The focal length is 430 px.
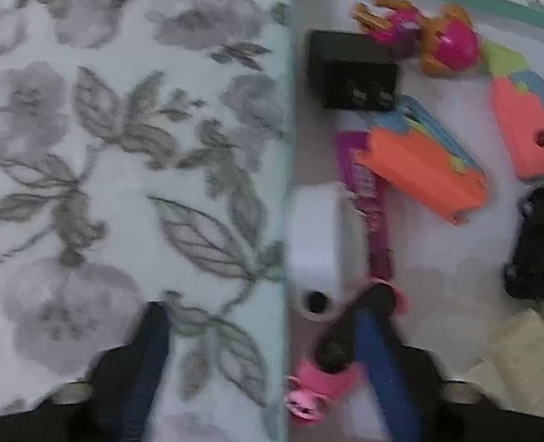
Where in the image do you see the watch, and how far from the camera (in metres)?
(319, 378), 0.147 metres

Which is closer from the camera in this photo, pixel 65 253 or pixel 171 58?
pixel 65 253

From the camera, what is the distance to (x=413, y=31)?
9.01 inches

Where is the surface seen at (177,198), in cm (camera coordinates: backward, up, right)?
(-21.3, 1.1, -4.8)

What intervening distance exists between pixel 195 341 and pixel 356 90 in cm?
14.0

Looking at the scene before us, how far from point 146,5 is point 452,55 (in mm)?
201

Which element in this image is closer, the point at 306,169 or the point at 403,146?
the point at 403,146

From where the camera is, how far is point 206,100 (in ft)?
0.764

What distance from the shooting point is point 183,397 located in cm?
18.3

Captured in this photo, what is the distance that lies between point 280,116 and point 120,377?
0.184m

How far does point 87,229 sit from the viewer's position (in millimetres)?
203

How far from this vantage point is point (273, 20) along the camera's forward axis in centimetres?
25.7

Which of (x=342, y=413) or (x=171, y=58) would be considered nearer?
(x=342, y=413)

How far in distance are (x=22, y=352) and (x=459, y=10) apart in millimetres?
313

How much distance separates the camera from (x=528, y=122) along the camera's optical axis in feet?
0.732

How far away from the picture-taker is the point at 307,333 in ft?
0.642

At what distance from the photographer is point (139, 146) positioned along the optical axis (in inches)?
8.66

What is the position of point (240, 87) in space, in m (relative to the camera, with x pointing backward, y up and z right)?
(-0.238, 0.077, -0.018)
